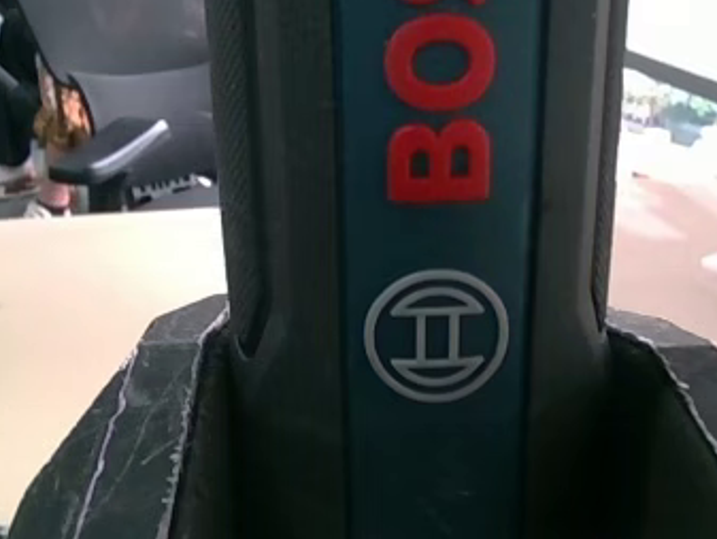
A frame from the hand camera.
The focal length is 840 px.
**Question:** distance camera the spot at pixel [532, 226]
[cm] Leave out the unit.
**Answer:** 6.6

**Question:** Along the viewing direction, how far away is the spot at pixel [305, 39] (cm)? Leave out the unit.
**Answer:** 6.1

**Question:** Report the depth value at the spot at pixel [118, 190]. [cm] Leave out the unit.
**Answer:** 127.1

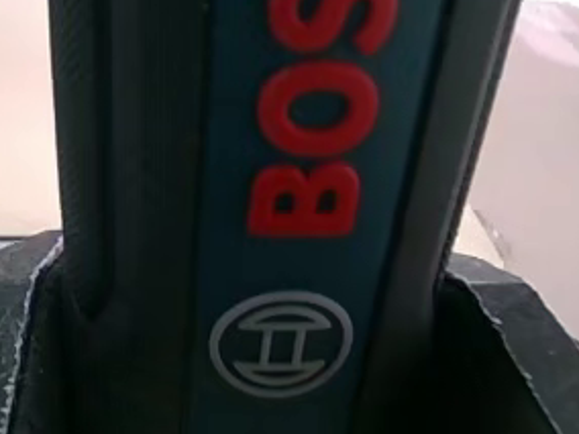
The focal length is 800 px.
**Question:** distance camera the spot at pixel [486, 312]
[cm] Leave out the unit.
**Answer:** 7.4

**Question:** Along the viewing direction, how far away is the spot at pixel [253, 249] (cm)? Leave out the unit.
**Answer:** 6.1

**Question:** Report the depth value at the spot at pixel [117, 251]. [cm] Leave out the unit.
**Answer:** 6.3

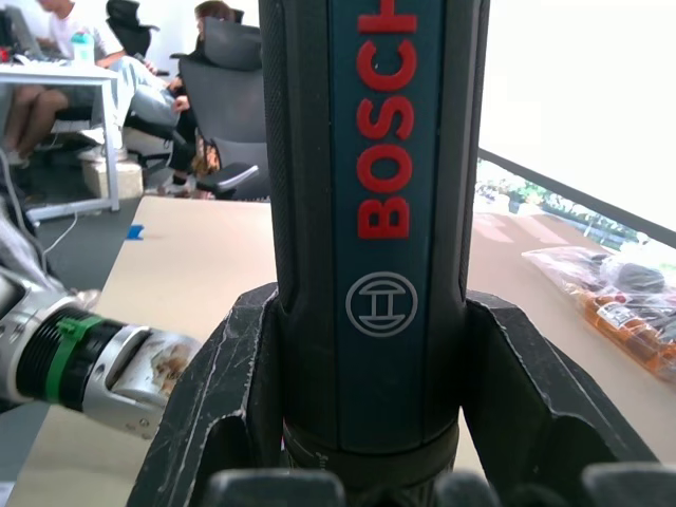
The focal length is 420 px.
**Question:** distance camera the spot at pixel [397, 162]
[cm] Leave out the unit.
**Answer:** 6.2

**Question:** Along the viewing direction, how far away is the spot at pixel [503, 394] (cm)? Leave out the unit.
**Answer:** 6.6

**Question:** Report the depth value at the spot at pixel [307, 174]. [cm] Leave out the unit.
**Answer:** 6.3

